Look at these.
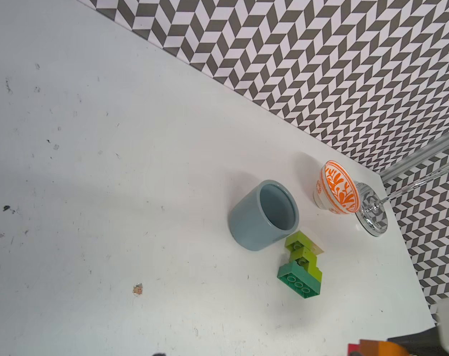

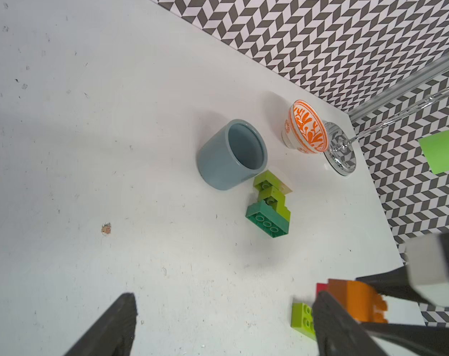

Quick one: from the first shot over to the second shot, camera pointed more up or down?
down
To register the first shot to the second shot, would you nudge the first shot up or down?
up
